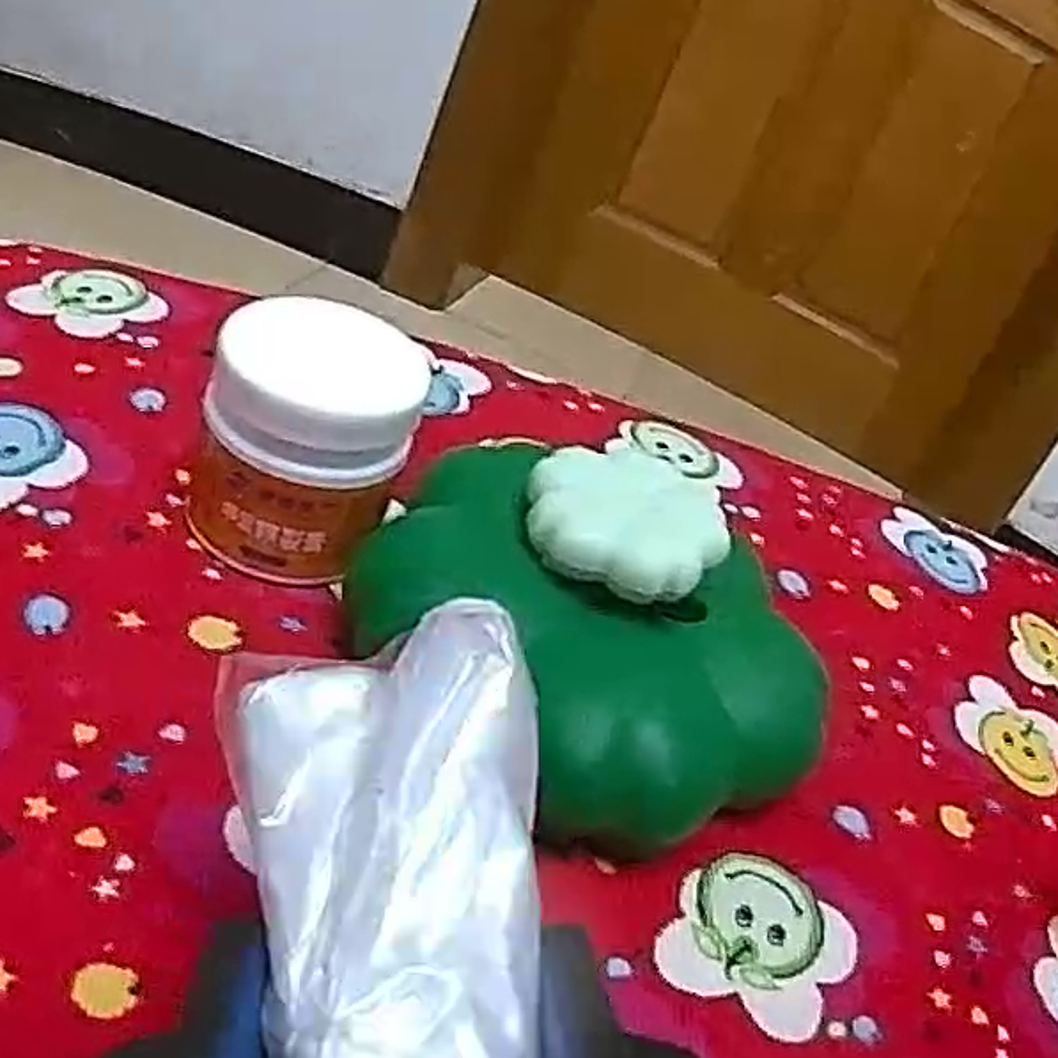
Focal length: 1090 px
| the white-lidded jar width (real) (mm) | 37 |
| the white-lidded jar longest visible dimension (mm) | 55 |
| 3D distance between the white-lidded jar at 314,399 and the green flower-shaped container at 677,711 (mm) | 82 |
